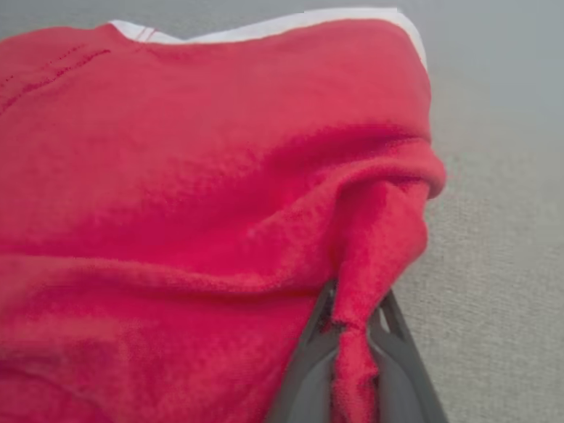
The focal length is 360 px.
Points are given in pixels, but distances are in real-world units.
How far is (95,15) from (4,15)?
53 mm

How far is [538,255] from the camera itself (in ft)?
0.597

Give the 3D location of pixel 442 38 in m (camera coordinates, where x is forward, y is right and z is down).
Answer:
(0.502, 0.222, -0.243)

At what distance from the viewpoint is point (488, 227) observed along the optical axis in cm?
19.1

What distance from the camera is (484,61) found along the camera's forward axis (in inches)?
19.44

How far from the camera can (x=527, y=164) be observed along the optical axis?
0.243 meters

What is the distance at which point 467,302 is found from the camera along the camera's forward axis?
15.4cm

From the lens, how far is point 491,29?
47.2cm

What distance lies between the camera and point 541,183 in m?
0.229

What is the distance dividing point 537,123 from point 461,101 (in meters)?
0.081

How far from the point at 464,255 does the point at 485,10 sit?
0.439 meters

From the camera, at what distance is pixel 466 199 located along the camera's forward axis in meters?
0.203

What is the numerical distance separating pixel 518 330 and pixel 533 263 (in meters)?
0.054

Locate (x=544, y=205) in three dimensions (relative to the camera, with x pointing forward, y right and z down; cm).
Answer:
(21.2, 17.1, -0.6)

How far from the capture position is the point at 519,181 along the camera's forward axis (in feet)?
0.738

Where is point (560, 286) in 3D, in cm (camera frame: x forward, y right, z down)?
(16.8, 15.0, 4.0)
